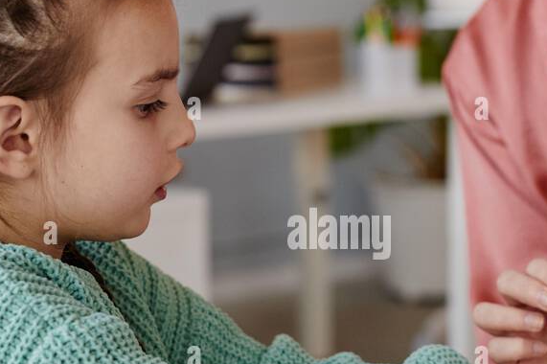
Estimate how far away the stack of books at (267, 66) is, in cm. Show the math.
Edges: (213, 90), (343, 74)
Real size: about 35.5 cm
Apparent size = sqrt((343 - 213)^2 + (90 - 74)^2) = 131 px
Focal length: about 1230 px
Depth = focal length * real size / apparent size = 1230 * 35.5 / 131 = 333.3 cm
